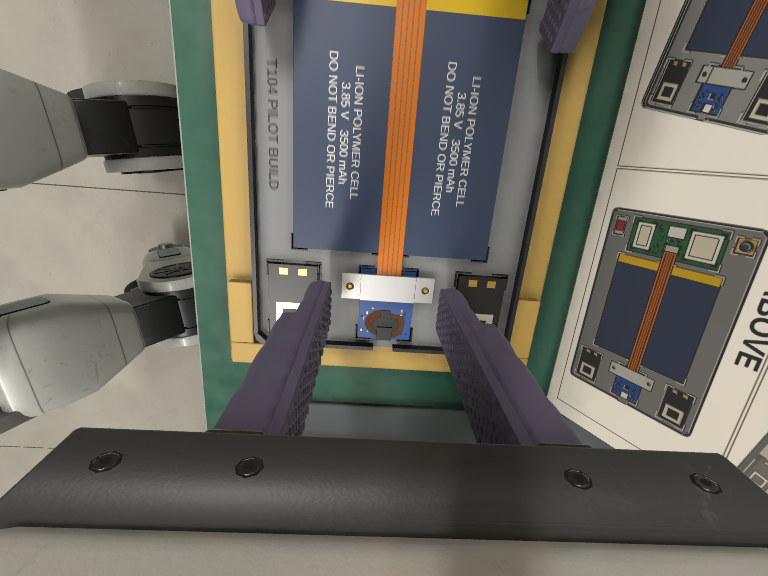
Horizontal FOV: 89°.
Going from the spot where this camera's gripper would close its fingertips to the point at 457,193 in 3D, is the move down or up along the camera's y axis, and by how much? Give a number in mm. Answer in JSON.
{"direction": "up", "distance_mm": 61}

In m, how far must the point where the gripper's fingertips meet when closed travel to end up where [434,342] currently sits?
0.054

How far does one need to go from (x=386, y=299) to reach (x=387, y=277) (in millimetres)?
13

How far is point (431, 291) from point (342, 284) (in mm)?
52

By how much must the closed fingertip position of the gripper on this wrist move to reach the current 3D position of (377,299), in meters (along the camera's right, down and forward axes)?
(-0.004, -0.003, 0.018)

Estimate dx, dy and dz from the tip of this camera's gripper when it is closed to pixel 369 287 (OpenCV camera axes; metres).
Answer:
(-0.009, -0.010, 0.016)

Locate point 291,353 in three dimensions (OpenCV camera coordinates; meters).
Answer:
(-0.030, 0.021, 0.126)

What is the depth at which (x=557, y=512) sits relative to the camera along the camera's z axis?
6.3 centimetres

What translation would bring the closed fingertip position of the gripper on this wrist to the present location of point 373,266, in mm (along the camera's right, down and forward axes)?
(-6, -22, 17)

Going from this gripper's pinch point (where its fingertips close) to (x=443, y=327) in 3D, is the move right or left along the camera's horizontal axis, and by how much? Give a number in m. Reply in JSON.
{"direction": "right", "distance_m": 0.029}

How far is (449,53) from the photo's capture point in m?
0.189

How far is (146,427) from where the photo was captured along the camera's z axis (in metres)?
1.180

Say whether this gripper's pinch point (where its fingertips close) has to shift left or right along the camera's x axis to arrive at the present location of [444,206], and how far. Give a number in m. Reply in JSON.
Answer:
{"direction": "right", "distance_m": 0.033}

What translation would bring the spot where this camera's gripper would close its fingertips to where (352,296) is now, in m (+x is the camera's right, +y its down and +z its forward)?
(-0.019, -0.005, 0.018)

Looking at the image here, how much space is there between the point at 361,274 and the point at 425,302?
41mm

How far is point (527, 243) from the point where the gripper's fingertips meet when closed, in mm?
88

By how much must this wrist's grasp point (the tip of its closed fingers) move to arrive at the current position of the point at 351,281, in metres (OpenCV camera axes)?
(-0.019, -0.013, 0.015)

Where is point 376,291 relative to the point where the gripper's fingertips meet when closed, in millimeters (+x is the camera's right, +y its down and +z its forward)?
(-5, -7, 17)

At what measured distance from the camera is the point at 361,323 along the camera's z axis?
23.6 centimetres

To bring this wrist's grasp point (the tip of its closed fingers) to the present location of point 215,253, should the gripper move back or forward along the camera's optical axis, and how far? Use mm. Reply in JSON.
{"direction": "forward", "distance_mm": 29}
